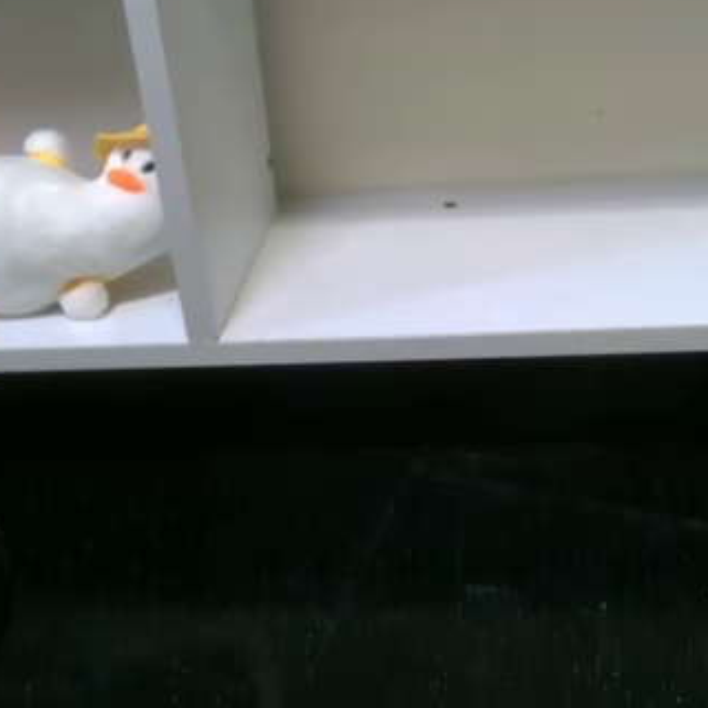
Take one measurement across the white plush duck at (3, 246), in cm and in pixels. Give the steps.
True size ≈ 7.3 cm
Edge pixels: (0, 157), (6, 312)
Apparent size = sqrt((6 - 0)^2 + (312 - 157)^2) = 155 px
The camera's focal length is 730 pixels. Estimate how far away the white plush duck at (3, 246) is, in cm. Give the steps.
Depth = focal length * true size / apparent size = 730 * 7.3 / 155 = 34.4 cm
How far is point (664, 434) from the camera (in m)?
0.373
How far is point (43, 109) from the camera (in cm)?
45.1
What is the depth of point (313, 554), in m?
0.323
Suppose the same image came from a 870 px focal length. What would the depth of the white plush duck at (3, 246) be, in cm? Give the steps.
Depth = focal length * true size / apparent size = 870 * 7.3 / 155 = 41.0 cm
